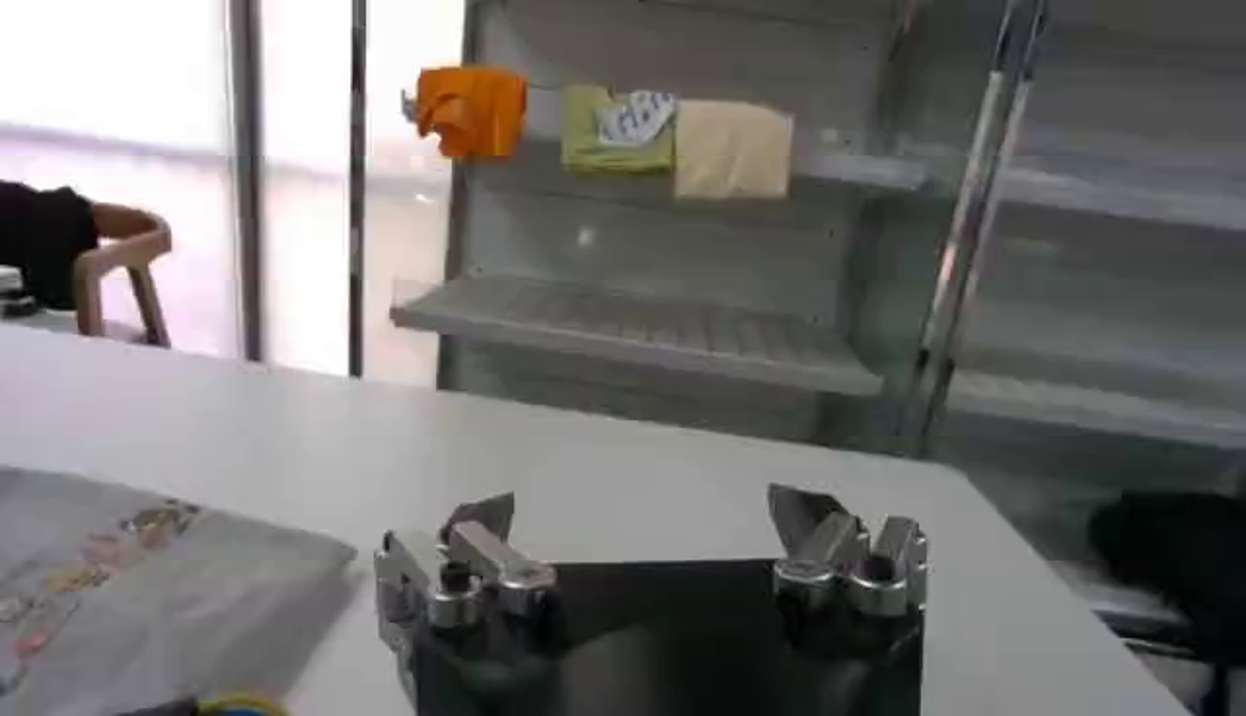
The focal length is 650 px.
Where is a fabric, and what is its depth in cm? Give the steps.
Position in the image: (732, 135)
Opposite edges: (676, 149), (791, 149)
Apparent span = 791 - 676 = 115 px
Real span: about 18.8 cm
Distance from the camera = focal length * real span / apparent span = 650 * 18.8 / 115 = 106.3 cm
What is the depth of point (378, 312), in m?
1.49
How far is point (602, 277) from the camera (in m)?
1.51
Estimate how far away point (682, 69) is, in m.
1.39
